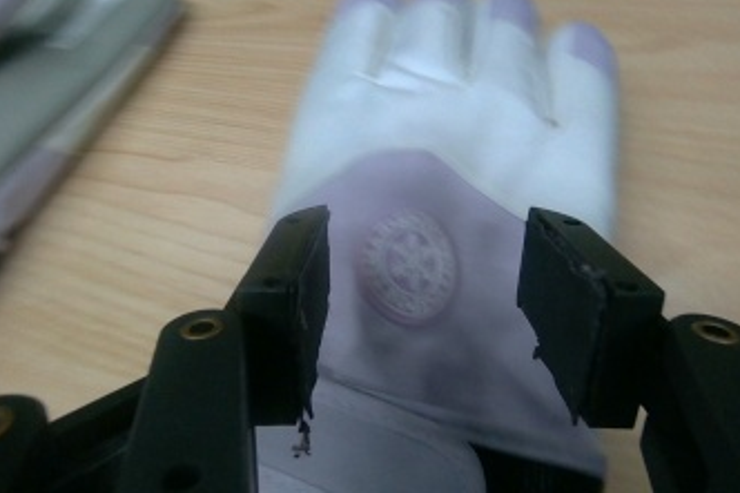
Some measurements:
**Question:** Quick one: the round emblem at (409, 264) wider than 4 cm?
**Answer:** no

**Question:** with the white glove at (455, 130) as reference, is the round emblem at (409, 264) up or down in the image
**Answer:** down

